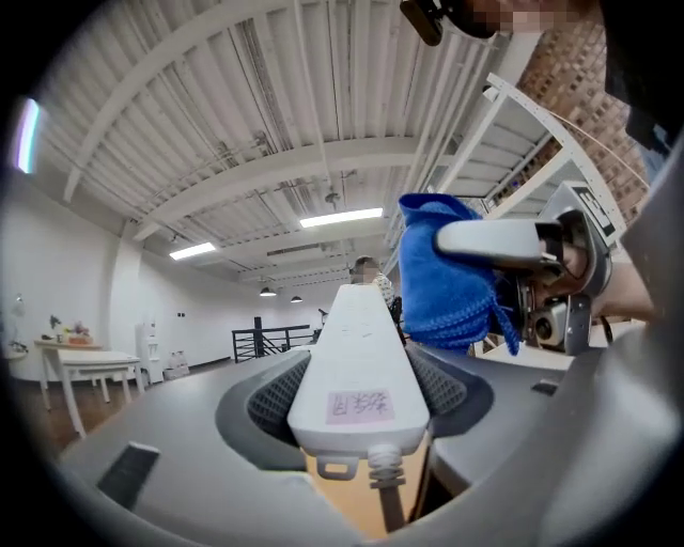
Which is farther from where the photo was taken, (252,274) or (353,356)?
(252,274)

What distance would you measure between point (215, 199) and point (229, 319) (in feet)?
10.68

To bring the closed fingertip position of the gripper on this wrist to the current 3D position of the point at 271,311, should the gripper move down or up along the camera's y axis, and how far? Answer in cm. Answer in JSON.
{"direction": "down", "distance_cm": 115.4}

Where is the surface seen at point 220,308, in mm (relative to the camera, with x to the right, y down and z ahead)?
(-3285, 938, 3431)

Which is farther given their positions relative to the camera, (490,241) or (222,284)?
(222,284)

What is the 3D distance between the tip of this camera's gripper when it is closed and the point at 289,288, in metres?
4.92

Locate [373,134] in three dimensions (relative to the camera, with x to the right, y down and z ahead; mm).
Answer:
(276, -1603, 1538)

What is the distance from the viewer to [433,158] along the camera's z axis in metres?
1.65

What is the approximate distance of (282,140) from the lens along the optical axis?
1.44 meters

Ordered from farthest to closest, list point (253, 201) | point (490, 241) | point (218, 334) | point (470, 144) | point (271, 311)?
point (271, 311), point (218, 334), point (253, 201), point (470, 144), point (490, 241)

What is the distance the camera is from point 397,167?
79.56 inches

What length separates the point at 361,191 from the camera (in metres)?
2.46

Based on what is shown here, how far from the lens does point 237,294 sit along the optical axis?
160.65 inches

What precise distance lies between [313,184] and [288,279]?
125.64 inches

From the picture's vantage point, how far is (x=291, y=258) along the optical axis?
12.746ft

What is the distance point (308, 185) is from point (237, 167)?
987 millimetres

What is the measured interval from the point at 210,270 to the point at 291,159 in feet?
11.87

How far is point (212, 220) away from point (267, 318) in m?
3.19

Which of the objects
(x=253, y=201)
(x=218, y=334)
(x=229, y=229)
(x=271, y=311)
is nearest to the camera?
(x=253, y=201)

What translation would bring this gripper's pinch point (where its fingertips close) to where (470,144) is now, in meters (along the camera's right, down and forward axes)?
(0.736, -0.835, 0.588)

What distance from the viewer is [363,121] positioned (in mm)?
1370

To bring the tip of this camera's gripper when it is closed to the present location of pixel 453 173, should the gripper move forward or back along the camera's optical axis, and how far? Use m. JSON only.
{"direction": "forward", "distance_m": 0.816}

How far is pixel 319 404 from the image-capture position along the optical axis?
0.203ft

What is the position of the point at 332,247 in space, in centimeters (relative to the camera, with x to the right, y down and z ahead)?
(-39.9, -57.9, 381.4)

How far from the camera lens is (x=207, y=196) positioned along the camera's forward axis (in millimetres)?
1544

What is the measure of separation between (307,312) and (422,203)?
4701mm

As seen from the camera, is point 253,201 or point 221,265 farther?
point 221,265
